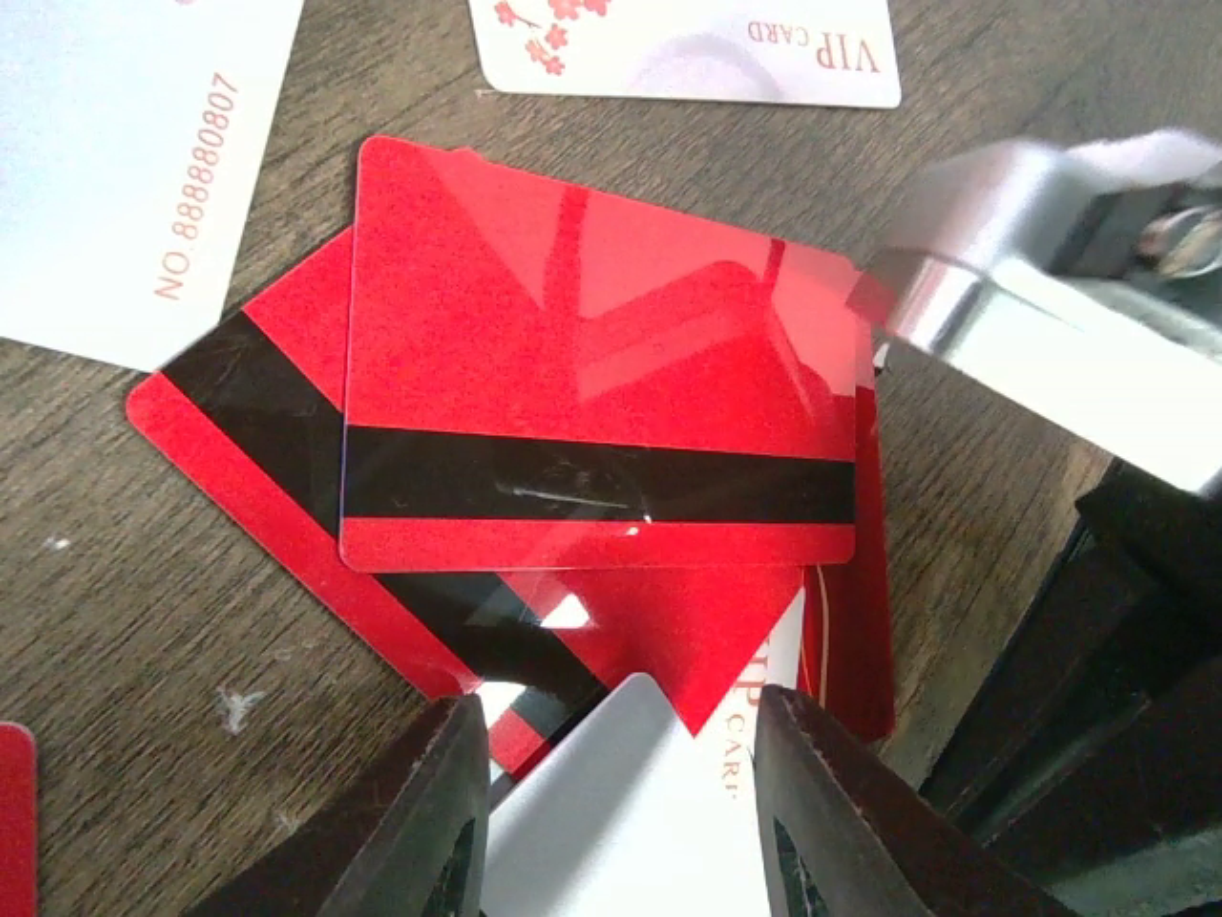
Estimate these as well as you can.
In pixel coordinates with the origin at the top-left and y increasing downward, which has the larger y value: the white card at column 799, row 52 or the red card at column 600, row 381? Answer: the red card
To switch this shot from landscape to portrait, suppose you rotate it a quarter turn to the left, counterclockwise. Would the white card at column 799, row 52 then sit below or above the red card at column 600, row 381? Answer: above
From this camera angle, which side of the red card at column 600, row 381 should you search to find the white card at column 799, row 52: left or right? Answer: right
